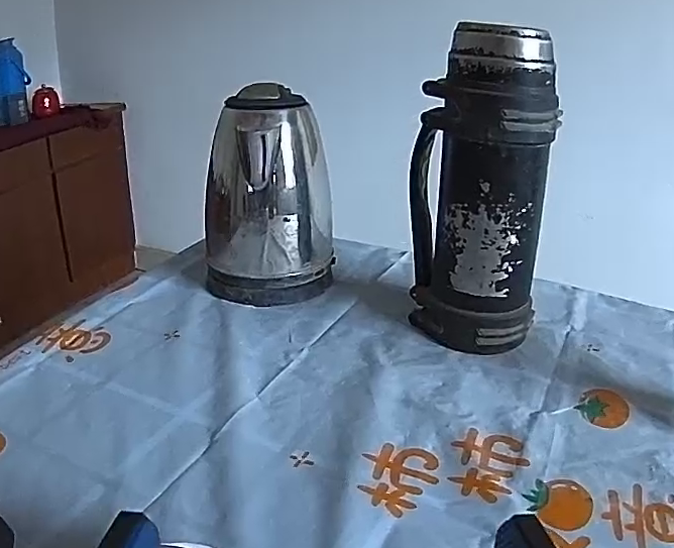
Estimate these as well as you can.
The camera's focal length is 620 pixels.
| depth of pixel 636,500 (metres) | 0.4 |
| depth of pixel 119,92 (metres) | 2.5 |
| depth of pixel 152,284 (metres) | 0.8 |
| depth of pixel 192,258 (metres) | 0.8 |
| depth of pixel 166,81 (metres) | 2.4 |
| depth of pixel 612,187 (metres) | 1.7 |
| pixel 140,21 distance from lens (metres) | 2.3 |
